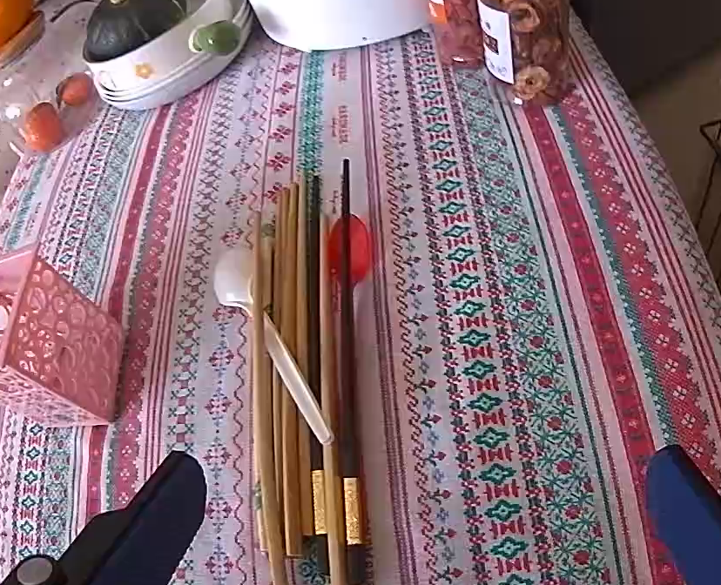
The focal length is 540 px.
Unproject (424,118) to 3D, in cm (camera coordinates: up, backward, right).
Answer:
(12.2, -36.2, 4.3)

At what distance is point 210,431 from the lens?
28.8 centimetres

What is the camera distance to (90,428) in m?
0.313

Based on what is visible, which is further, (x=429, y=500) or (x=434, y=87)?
(x=434, y=87)

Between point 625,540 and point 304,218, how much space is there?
26.2cm

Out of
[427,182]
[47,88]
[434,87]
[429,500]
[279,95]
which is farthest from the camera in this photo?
[47,88]

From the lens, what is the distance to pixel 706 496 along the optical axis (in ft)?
0.249

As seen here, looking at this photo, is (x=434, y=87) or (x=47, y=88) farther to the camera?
(x=47, y=88)

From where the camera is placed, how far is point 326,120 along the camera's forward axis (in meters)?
0.388

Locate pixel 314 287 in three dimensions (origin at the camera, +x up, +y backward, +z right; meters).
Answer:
(0.003, -0.311, -0.027)

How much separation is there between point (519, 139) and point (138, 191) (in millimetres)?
299

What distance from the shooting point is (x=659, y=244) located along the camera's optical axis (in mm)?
264

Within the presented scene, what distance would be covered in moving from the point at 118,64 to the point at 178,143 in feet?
0.302

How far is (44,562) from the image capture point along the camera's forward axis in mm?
68

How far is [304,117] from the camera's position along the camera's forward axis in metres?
0.397

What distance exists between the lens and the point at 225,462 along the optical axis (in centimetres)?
27.5

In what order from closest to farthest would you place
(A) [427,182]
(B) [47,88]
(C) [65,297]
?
1. (C) [65,297]
2. (A) [427,182]
3. (B) [47,88]

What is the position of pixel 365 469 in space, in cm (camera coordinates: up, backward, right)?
(-8.7, -25.4, 0.1)

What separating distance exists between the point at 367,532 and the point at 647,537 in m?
0.130

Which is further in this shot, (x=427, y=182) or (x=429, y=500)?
(x=427, y=182)

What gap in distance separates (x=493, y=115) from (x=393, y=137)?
7.1 centimetres

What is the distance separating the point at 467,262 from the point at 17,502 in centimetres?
34.6

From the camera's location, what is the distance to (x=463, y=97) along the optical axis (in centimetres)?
36.4
